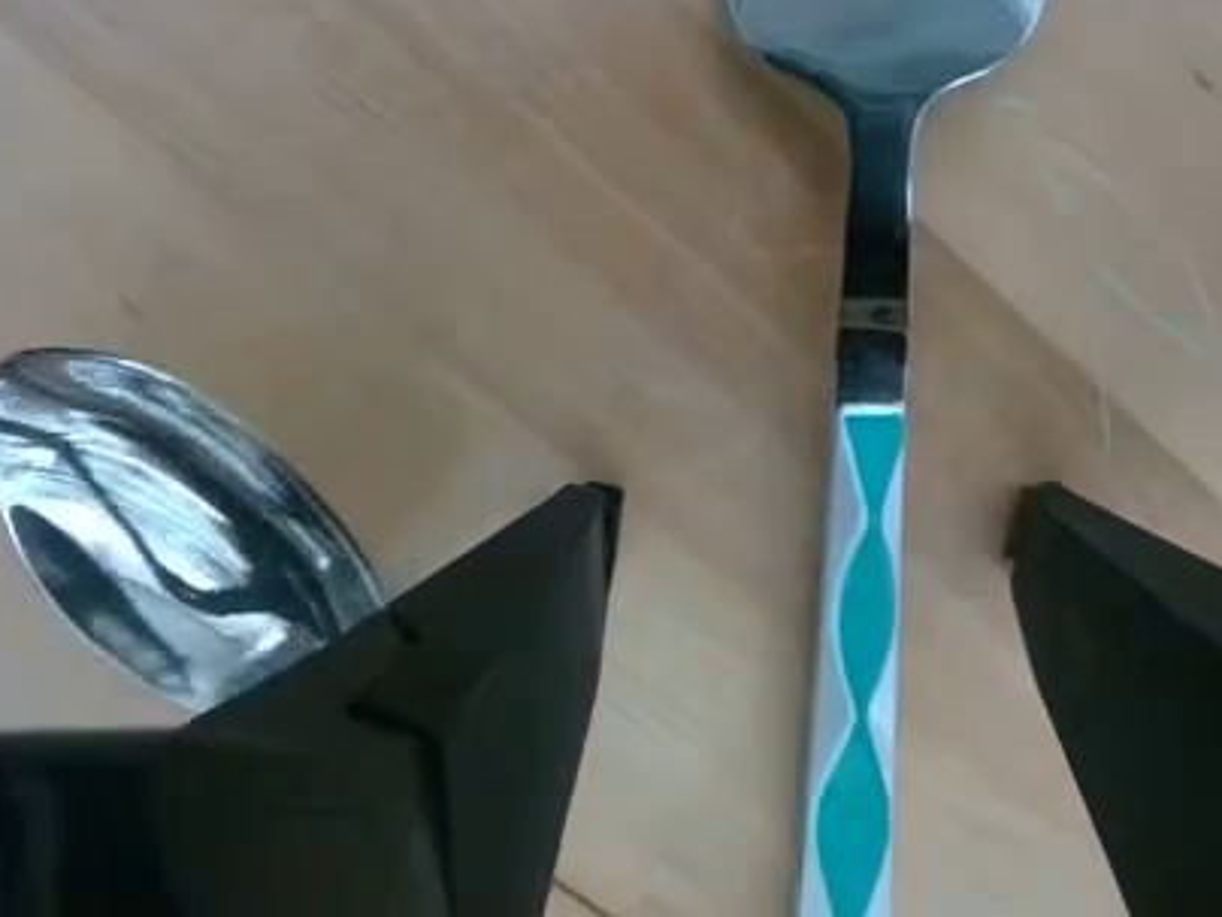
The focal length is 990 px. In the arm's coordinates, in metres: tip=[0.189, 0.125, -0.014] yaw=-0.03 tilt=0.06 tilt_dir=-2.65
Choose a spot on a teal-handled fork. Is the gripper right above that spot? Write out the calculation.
Teal-handled fork: at (869, 434)
Going straight down, the gripper lands at: (838, 541)
Offset right in the image ~ 0.003 m
Offset up in the image ~ 0.015 m
Image right, in the arm's axes = (cos(yaw), sin(yaw)) = (cos(-0.03), sin(-0.03)) = (1.000, -0.030)
Image up, in the arm's axes = (-sin(yaw), cos(yaw)) = (0.030, 1.000)
Move = offset right * image right + offset up * image up = 0.003 * (1.000, -0.030) + 0.015 * (0.030, 1.000) = (0.003, 0.015) m
Target = tip + move = (0.189, 0.125) + (0.003, 0.015) = (0.192, 0.140) m
Distance to move = sqrt(0.003**2 + 0.015**2) = 0.015 m
Lined up (within 0.02 m)? 0.015 < 0.02, so yes
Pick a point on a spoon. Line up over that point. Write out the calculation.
Spoon: at (158, 509)
Going straight down, the gripper lands at: (838, 541)
Offset right in the image ~ -0.075 m
Offset up in the image ~ 0.003 m
Image right, in the arm's axes = (cos(yaw), sin(yaw)) = (cos(-0.03), sin(-0.03)) = (1.000, -0.030)
Image up, in the arm's axes = (-sin(yaw), cos(yaw)) = (0.030, 1.000)
Move = offset right * image right + offset up * image up = -0.075 * (1.000, -0.030) + 0.003 * (0.030, 1.000) = (-0.075, 0.005) m
Target = tip + move = (0.189, 0.125) + (-0.075, 0.005) = (0.114, 0.130) m
Distance to move = sqrt((-0.075)**2 + 0.005**2) = 0.075 m
Already lined up (within 0.02 m)? 0.075 >= 0.02, so no
